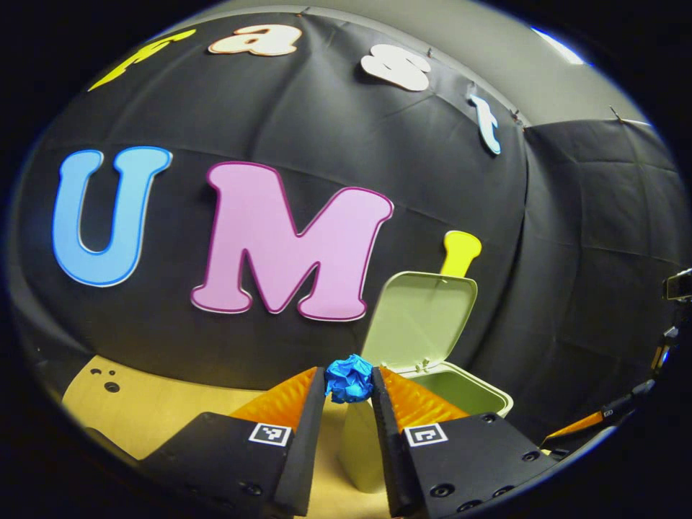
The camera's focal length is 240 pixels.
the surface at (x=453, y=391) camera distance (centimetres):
33.4
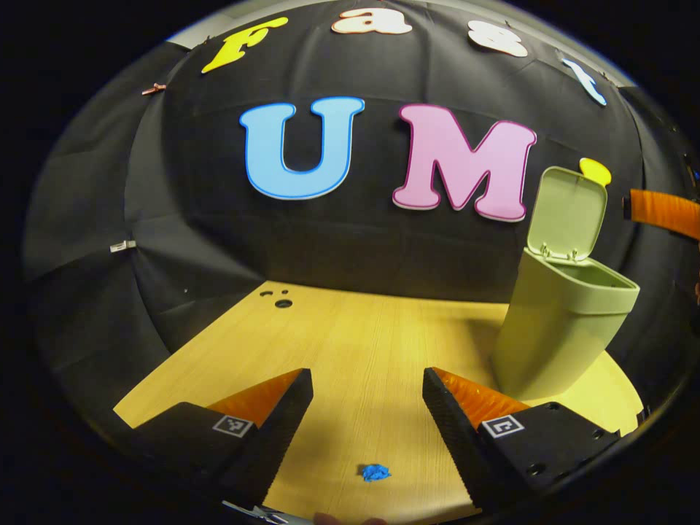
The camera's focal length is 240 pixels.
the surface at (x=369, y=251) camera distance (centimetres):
50.4
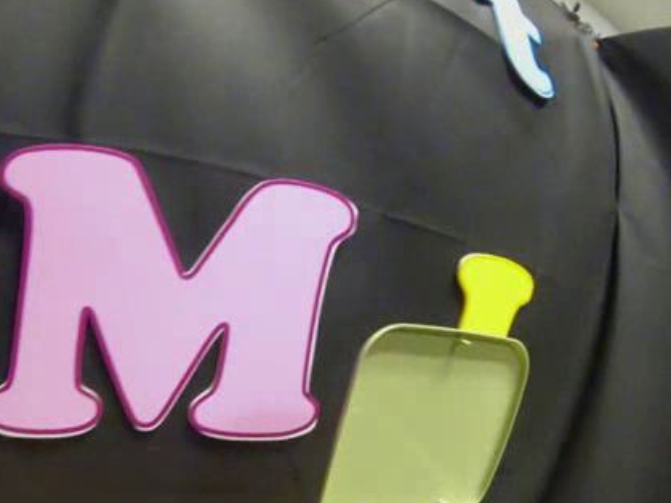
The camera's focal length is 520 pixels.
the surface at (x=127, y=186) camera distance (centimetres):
44.5
